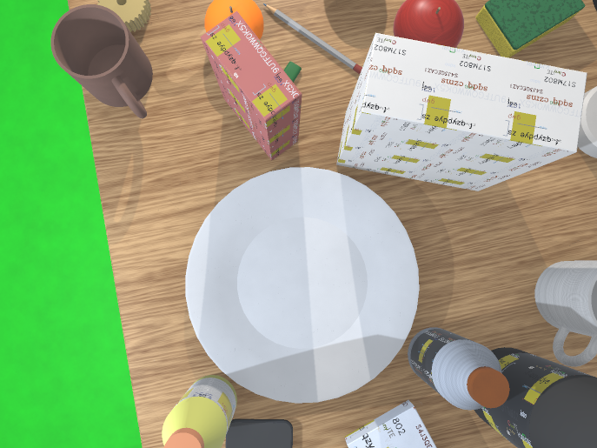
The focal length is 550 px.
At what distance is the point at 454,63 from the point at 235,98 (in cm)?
21.5

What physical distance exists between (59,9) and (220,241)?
127.8cm

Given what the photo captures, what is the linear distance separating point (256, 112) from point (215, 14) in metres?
0.177

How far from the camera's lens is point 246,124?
59.9cm

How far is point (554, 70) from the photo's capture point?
0.410 metres

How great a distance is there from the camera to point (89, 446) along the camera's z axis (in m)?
1.456

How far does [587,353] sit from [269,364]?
312mm

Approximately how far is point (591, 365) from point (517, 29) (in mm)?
381

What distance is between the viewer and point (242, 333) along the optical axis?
59.5 centimetres

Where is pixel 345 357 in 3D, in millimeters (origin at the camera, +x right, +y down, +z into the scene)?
(50, 143, 593)

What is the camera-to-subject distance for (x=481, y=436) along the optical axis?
60.0 cm

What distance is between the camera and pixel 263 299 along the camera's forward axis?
1.978 ft

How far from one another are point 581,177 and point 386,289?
0.261 metres

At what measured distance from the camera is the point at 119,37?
602mm

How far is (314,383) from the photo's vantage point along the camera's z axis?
1.919 ft

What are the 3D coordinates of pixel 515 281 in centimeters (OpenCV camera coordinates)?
(24.3, 6.4, 61.4)

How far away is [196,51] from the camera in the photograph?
0.627 m

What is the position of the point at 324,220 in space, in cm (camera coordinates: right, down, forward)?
(2.9, -0.4, 61.1)
